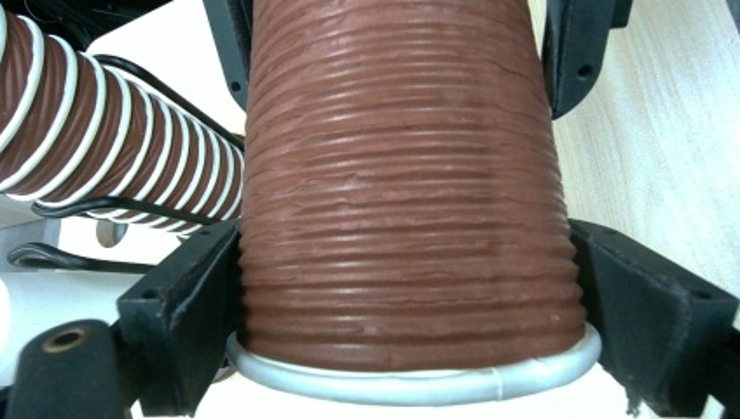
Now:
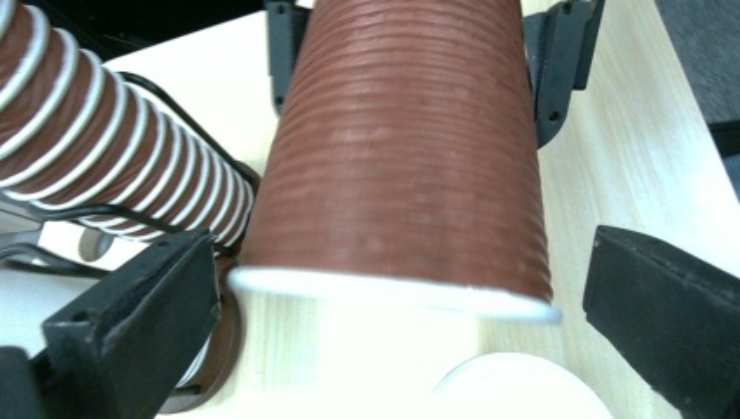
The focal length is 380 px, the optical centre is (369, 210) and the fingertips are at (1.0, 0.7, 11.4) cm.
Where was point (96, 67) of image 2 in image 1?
[69, 54]
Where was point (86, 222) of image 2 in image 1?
[92, 214]
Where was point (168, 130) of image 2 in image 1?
[157, 112]
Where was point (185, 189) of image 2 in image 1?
[184, 172]
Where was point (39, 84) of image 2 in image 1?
[10, 81]
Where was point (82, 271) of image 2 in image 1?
[94, 265]
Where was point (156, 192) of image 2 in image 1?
[154, 179]
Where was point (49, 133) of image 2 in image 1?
[32, 131]
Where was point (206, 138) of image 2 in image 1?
[199, 116]
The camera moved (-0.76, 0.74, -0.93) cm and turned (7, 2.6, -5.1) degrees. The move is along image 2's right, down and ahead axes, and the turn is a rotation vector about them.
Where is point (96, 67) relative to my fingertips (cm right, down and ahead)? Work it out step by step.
In image 1: (69, 54)
Lens distortion: small
Without the rotation = (69, 54) rotated by (-7, -2.6, 5.1) degrees = (68, 75)
Shift in x = 68 - 96 = -28 px
Pixels from centre = 68 - 369 = -301 px
Depth = (focal length * move right - pixels from centre * move ahead) / shift = (380 * (-0.76) - (-301) * (-0.93)) / (-28) = (-288.8 - 279.93) / (-28) = -568.73 / (-28) = 20.3 cm
Right of the camera: about -14.8 cm
Down from the camera: about -7.7 cm
Offset = (right, down, depth) - fingertips = (-14.8, -7.7, 20.3) - (1.0, 0.7, 11.4) = (-15.8, -8.4, 8.9) cm
Between the fingers? no
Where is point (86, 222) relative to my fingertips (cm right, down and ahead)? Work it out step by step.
In image 1: (92, 214)
Lens distortion: small
Without the rotation = (92, 214) rotated by (-7, -2.6, 5.1) degrees = (62, 235)
Shift in x = 62 - 86 = -24 px
Pixels from centre = 62 - 369 = -307 px
Depth = (focal length * move right - pixels from centre * move ahead) / shift = (380 * (-0.76) - (-307) * (-0.93)) / (-24) = (-288.8 - 285.51) / (-24) = -574.31 / (-24) = 23.9 cm
Right of the camera: about -18.0 cm
Down from the camera: about 0.8 cm
Offset = (right, down, depth) - fingertips = (-18.0, 0.8, 23.9) - (1.0, 0.7, 11.4) = (-19.0, 0.1, 12.5) cm
Between the fingers? no
